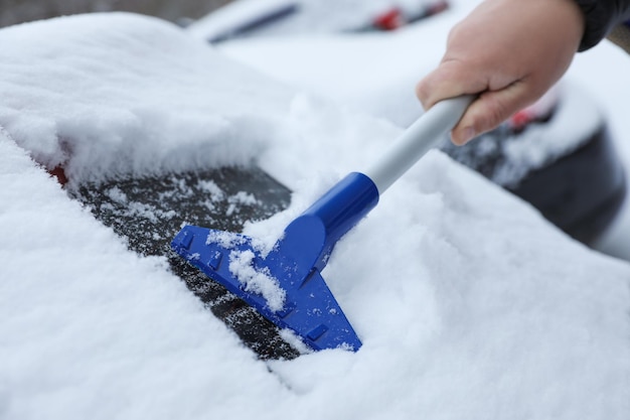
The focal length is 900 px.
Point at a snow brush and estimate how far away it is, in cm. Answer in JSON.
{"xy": [313, 241], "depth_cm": 53.8}
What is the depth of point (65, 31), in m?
0.65
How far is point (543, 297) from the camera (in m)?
0.59
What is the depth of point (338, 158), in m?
0.68
